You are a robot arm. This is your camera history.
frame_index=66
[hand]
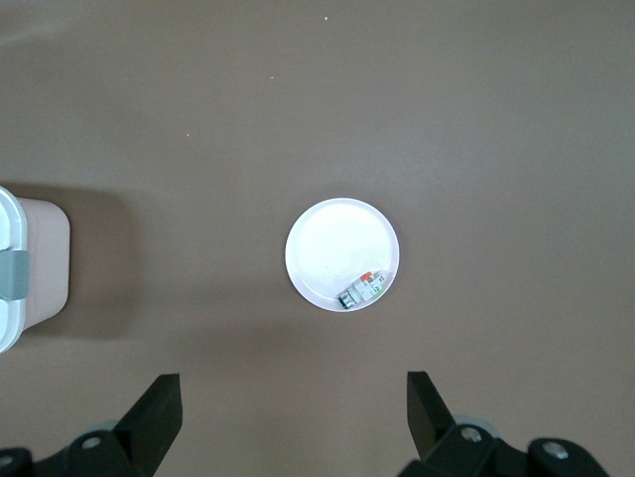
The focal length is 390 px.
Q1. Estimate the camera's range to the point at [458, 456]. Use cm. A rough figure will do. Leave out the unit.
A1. 10

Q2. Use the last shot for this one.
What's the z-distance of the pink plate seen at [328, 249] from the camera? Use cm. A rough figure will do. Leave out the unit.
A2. 64

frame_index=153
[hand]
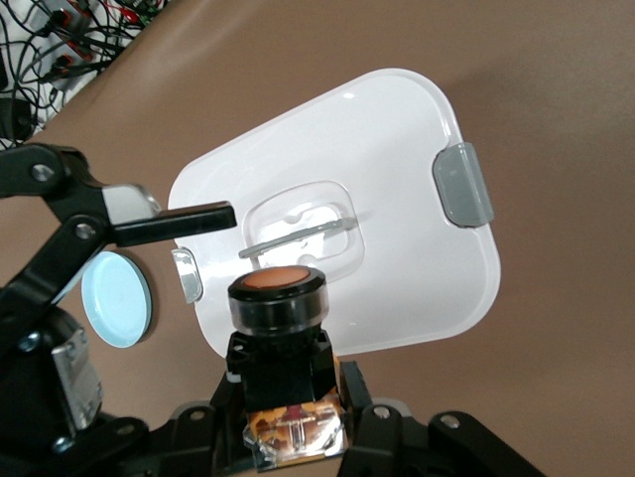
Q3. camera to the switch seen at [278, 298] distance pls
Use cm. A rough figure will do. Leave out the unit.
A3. 12

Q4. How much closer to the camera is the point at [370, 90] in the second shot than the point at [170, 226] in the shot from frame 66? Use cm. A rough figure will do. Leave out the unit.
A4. 32

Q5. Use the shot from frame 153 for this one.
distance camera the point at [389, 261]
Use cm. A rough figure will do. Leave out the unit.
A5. 34

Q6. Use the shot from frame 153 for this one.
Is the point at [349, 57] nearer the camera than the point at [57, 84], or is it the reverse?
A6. point at [349, 57]

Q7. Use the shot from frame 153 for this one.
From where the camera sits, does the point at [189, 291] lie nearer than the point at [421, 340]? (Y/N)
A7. N.

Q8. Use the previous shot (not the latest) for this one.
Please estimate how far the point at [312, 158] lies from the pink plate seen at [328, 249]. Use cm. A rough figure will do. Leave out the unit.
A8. 15

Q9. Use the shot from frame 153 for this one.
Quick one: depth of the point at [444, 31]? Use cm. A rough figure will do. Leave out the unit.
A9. 44

